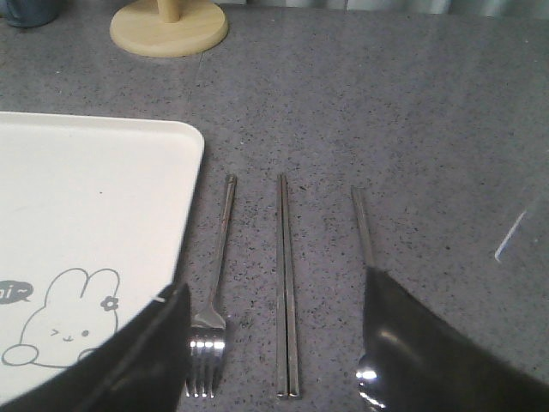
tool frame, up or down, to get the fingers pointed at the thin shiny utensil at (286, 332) down
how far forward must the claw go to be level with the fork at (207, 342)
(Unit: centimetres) about 12.7cm
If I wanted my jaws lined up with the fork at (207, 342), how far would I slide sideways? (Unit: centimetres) 4.6cm to the left
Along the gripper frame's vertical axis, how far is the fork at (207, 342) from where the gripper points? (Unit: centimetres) 11.5cm down
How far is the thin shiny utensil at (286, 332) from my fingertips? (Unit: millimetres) about 176mm
